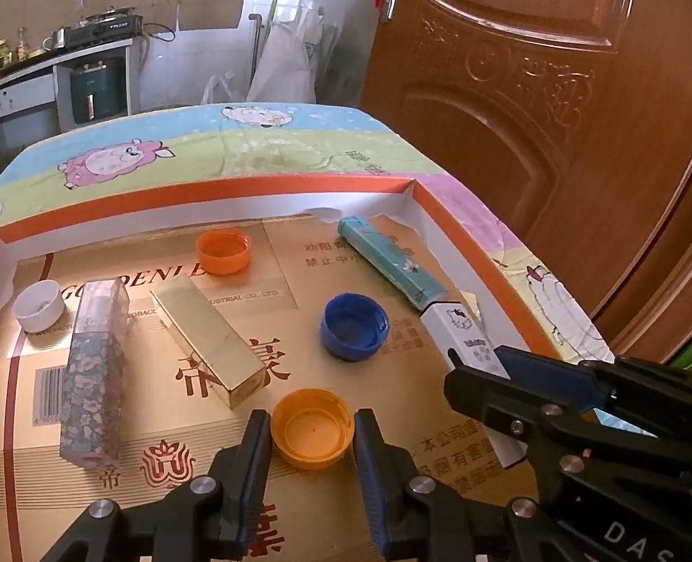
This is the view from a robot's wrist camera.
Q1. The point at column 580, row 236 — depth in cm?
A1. 45.4 cm

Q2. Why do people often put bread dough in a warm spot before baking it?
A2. Warmth helps the yeast work faster so the dough rises.

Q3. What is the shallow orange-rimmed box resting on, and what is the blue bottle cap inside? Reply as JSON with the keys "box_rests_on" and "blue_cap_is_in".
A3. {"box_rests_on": "a table covered with a cartoon-print cloth", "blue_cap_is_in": "the shallow orange-rimmed box"}

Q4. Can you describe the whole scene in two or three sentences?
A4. A shallow golden box with an orange rim sits on a table covered with a colourful cloth printed with cartoon sheep, and it holds several bottle caps and a few small oblong items. Black gripper fingers reach in from the bottom of the view. Behind the table are a carved brown wooden door and a kitchen counter with a stove on it.

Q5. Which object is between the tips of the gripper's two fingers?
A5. An orange bottle cap

